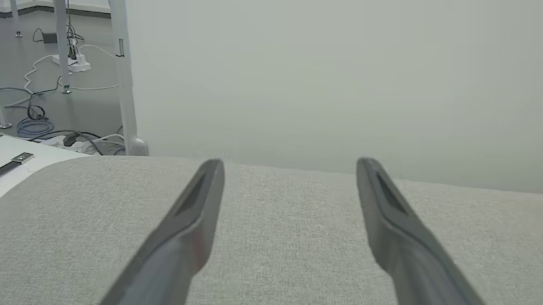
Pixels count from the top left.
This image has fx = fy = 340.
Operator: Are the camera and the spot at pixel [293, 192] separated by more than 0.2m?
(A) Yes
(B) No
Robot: A
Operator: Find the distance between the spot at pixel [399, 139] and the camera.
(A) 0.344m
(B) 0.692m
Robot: B
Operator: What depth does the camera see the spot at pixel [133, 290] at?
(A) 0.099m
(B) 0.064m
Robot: B
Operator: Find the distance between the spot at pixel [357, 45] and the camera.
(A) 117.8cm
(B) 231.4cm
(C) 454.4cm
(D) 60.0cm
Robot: D
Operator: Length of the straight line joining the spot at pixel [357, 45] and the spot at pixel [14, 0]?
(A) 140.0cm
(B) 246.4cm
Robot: B
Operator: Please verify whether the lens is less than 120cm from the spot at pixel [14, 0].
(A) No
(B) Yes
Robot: A
